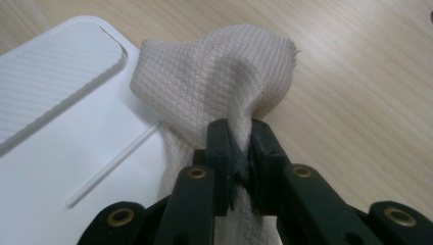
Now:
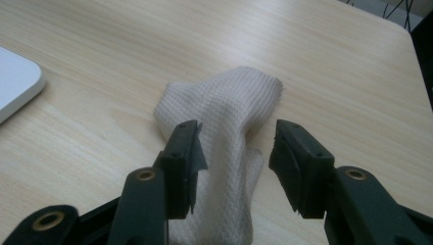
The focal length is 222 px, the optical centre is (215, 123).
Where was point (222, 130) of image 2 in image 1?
moved
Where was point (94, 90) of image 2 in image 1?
hidden
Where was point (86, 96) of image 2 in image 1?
hidden
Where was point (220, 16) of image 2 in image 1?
[420, 74]
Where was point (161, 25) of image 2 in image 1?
[349, 76]
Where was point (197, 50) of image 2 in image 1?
[394, 131]
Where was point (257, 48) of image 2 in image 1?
out of view
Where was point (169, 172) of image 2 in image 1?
on the gripper
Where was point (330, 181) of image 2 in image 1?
on the gripper
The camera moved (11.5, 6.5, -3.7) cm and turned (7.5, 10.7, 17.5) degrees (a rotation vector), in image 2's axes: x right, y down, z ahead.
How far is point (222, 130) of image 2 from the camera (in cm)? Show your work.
In image 1: it moved, so can't triangulate
Depth by eye ≈ 13.2 cm
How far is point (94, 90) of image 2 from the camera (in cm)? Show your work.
In image 1: hidden, so can't triangulate
Depth by eye ≈ 17.0 cm
